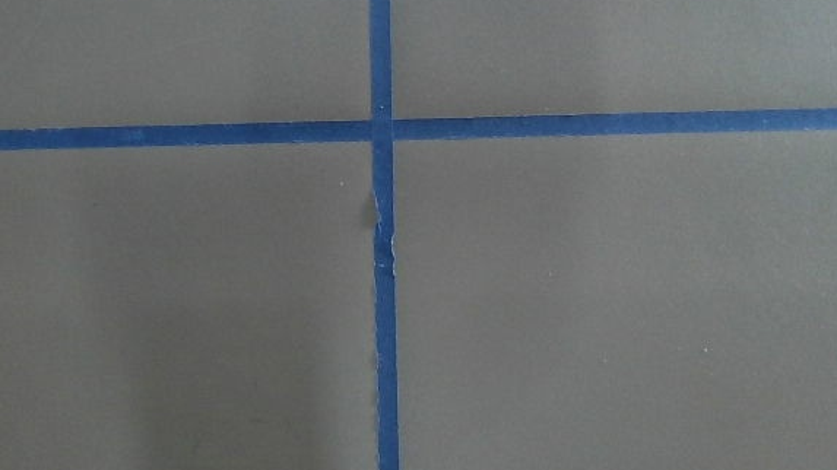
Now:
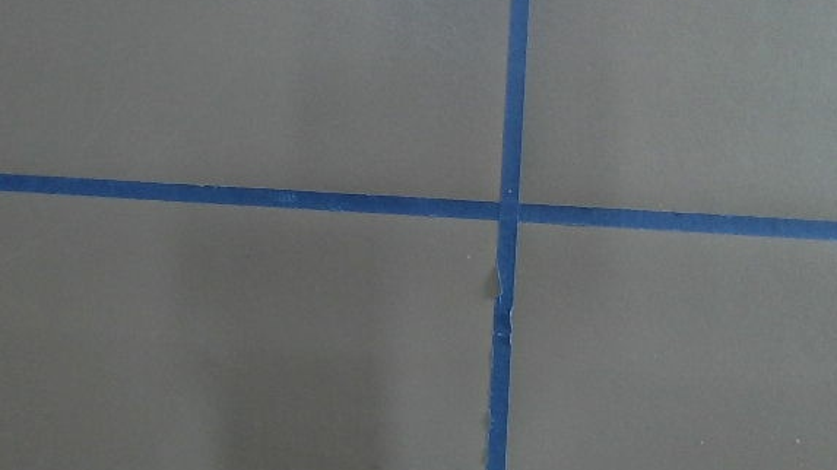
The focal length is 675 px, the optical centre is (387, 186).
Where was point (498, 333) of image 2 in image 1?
[380, 264]
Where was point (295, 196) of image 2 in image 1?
[142, 132]
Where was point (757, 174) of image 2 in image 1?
[649, 66]
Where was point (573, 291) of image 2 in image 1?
[458, 211]
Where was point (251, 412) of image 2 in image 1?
[116, 375]
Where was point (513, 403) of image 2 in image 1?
[401, 338]
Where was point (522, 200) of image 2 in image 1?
[395, 116]
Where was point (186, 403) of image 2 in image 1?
[42, 373]
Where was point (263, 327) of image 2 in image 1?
[120, 282]
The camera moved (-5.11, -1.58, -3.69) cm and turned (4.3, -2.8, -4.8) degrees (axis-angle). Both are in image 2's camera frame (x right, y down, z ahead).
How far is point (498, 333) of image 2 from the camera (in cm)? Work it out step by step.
Match in image 1: (380, 264)
Lens distortion: small
Corrected for the turn = (380, 264) rotated by (-4.3, 2.8, 4.8) degrees = (404, 316)
Disparity in x = 404 - 498 = -94 px
Pixels from centre = 404 - 387 = 17 px
Depth = (focal length · move right - pixels from centre · move ahead) / disparity = (675 · (-5.11) - 17 · (-3.69)) / (-94) = (-3449.25 - (-62.73)) / (-94) = -3386.52 / (-94) = 36.0 cm
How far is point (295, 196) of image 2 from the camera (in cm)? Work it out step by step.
Match in image 1: (142, 132)
Lens distortion: small
Corrected for the turn = (142, 132) rotated by (-4.3, 2.8, 4.8) degrees = (183, 165)
Disparity in x = 183 - 295 = -112 px
Pixels from centre = 183 - 387 = -204 px
Depth = (focal length · move right - pixels from centre · move ahead) / disparity = (675 · (-5.11) - (-204) · (-3.69)) / (-112) = (-3449.25 - 752.76) / (-112) = -4202.01 / (-112) = 37.5 cm
